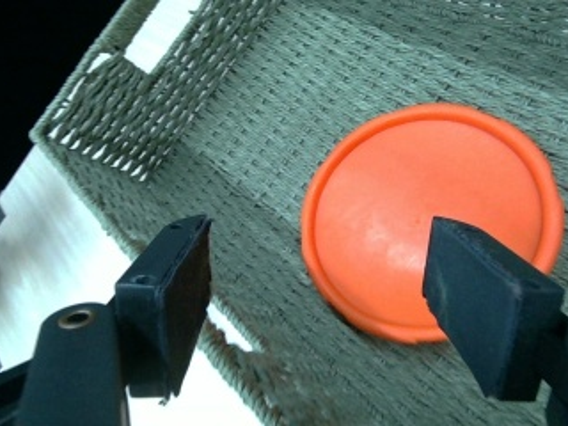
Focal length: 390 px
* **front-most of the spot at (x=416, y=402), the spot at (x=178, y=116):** spot at (x=416, y=402)
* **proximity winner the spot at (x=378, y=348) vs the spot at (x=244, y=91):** spot at (x=378, y=348)
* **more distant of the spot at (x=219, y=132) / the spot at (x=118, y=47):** spot at (x=219, y=132)
